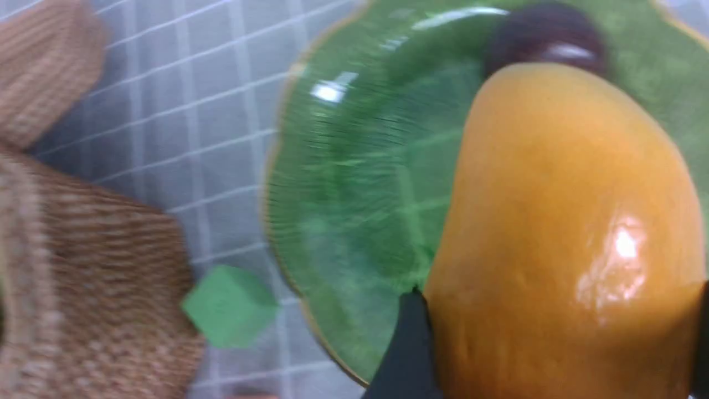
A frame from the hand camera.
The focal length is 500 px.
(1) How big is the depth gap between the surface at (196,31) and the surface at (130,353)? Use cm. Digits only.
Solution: 13.0
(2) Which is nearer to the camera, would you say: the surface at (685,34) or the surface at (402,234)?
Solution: surface at (685,34)
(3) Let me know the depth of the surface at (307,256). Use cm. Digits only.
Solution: 28.2
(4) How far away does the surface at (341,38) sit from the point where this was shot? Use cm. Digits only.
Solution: 29.9
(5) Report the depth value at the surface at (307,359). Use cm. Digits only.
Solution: 30.0
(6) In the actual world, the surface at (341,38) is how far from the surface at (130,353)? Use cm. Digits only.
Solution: 20.9
